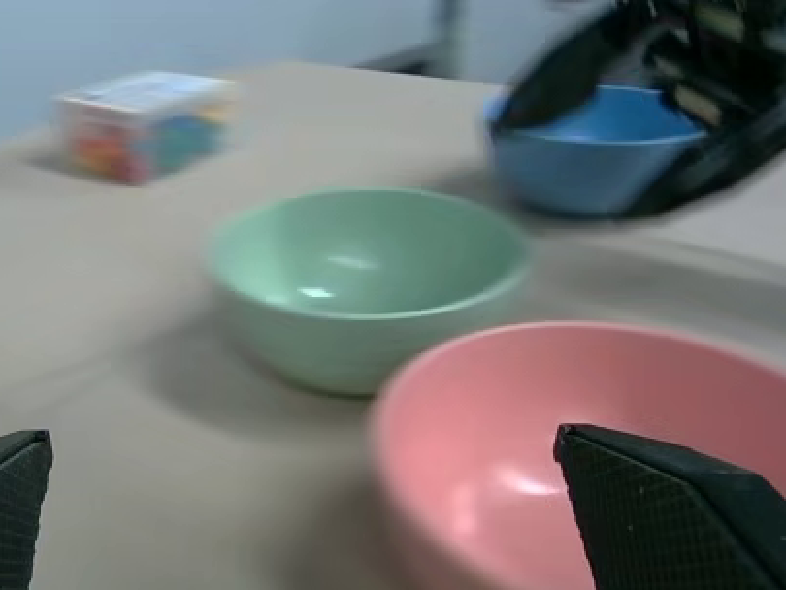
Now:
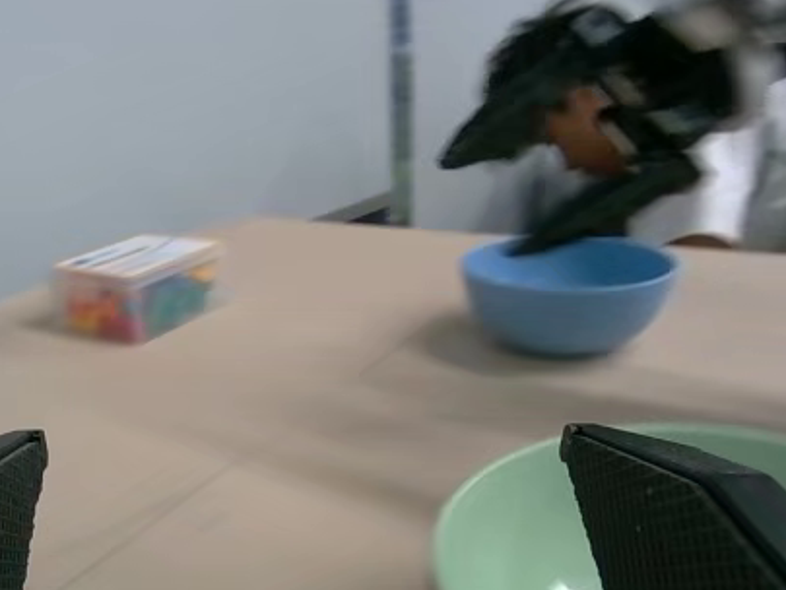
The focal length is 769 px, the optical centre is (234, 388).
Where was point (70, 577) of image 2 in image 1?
[52, 409]
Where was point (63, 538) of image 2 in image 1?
[48, 372]
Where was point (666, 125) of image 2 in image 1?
moved
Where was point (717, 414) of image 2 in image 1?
[735, 285]
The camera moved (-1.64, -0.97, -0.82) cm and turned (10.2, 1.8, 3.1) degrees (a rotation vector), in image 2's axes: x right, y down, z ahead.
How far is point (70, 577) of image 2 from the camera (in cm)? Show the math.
In image 1: (52, 409)
Lens distortion: small
Without the rotation = (52, 409) rotated by (-10.2, -1.8, -3.1) degrees = (27, 560)
Parallax in x = 27 − 70 = -43 px
Pixels from centre = 27 − 234 = -207 px
Depth = (focal length × move right − pixels from centre × move ahead) ÷ parallax = (769 × (-1.64) − (-207) × (-0.82)) ÷ (-43) = (-1261.16 − 169.74) ÷ (-43) = -1430.9 ÷ (-43) = 33.3 cm
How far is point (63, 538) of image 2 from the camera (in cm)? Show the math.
In image 1: (48, 372)
Lens distortion: small
Without the rotation = (48, 372) rotated by (-10.2, -1.8, -3.1) degrees = (23, 521)
Parallax in x = 23 − 63 = -40 px
Pixels from centre = 23 − 234 = -211 px
Depth = (focal length × move right − pixels from centre × move ahead) ÷ parallax = (769 × (-1.64) − (-211) × (-0.82)) ÷ (-40) = (-1261.16 − 173.02) ÷ (-40) = -1434.18 ÷ (-40) = 35.9 cm
